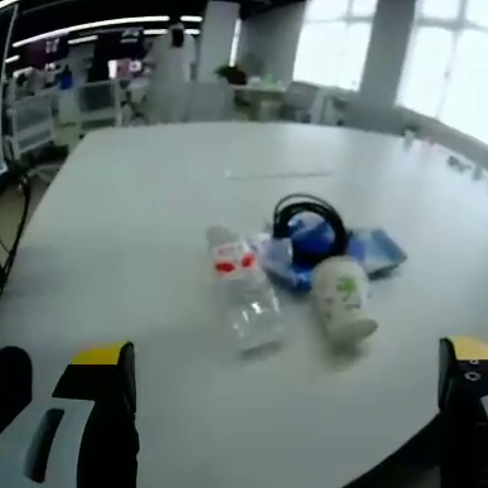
Question: Which horizontal direction in the frame leads the paper cup to the plastic bottle?
1: left
2: right
Answer: 1

Question: If the robot picked up the blue pouch, would it need to carry it left or right to reach the plastic bottle?
1: right
2: left
Answer: 2

Question: Is a finger opening of 9 centimeters too small for the plastic bottle?
1: Yes
2: No
Answer: 2

Question: The blue pouch is staying where it is; to get the paper cup there, must it go farther from the camera or closer to it?
1: farther
2: closer
Answer: 1

Question: Would carrying the blue pouch to the plastic bottle move it farther from the camera or closer to the camera?
1: closer
2: farther
Answer: 1

